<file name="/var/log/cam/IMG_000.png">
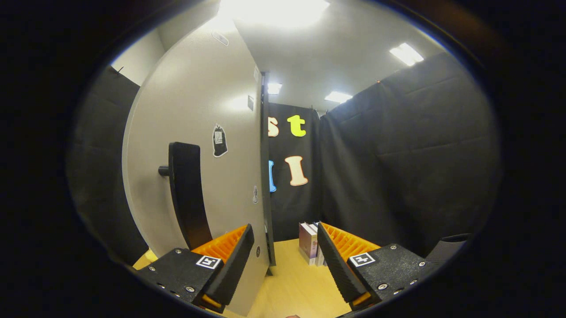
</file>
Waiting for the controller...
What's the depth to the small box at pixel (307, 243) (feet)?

About 1.8 feet.

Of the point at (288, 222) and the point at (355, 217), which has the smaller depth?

The point at (355, 217).

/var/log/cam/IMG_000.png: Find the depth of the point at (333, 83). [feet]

About 7.9 feet.

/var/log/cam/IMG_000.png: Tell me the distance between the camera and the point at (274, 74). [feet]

About 7.1 feet.

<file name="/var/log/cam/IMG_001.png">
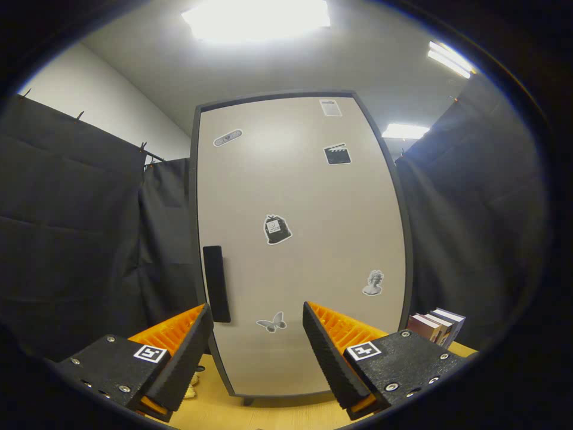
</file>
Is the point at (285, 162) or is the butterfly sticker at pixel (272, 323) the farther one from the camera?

The point at (285, 162).

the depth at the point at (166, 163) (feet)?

About 4.1 feet.

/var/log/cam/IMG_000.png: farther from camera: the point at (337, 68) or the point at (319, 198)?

The point at (337, 68).

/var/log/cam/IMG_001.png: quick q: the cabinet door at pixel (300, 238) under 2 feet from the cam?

Yes.

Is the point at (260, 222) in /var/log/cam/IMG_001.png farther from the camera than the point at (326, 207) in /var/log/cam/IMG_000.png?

No.

